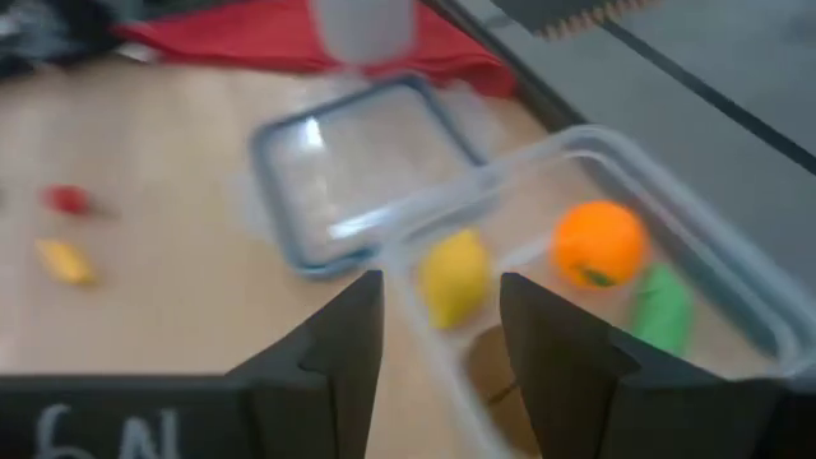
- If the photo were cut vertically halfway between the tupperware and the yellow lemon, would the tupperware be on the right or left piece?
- right
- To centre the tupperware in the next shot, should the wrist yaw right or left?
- right
